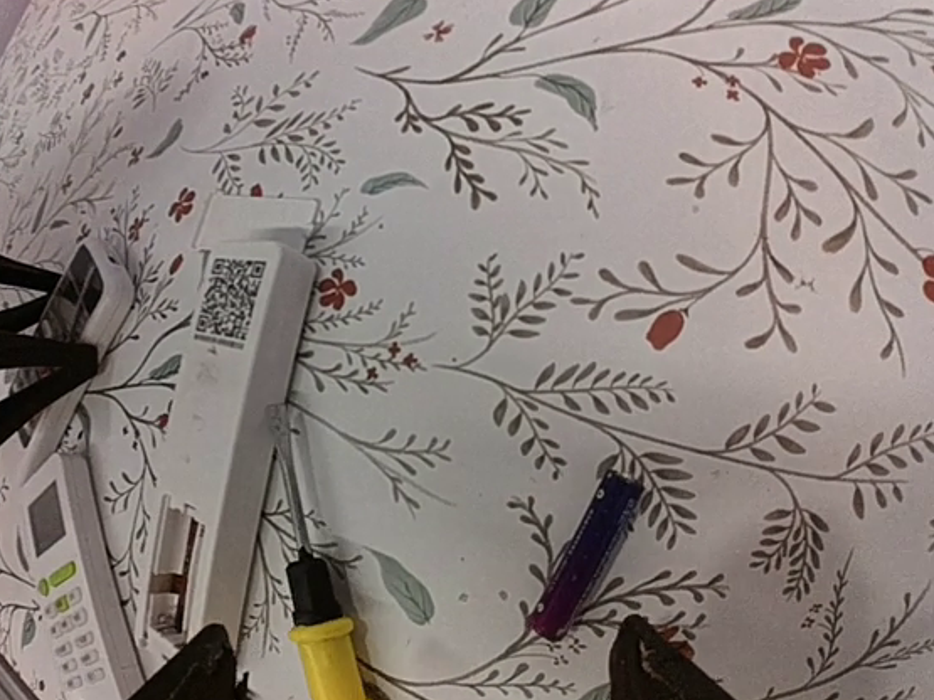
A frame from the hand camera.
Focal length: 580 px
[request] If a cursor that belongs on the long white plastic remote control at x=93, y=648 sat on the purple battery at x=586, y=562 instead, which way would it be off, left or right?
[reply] right
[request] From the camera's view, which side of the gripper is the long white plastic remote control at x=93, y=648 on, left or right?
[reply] left
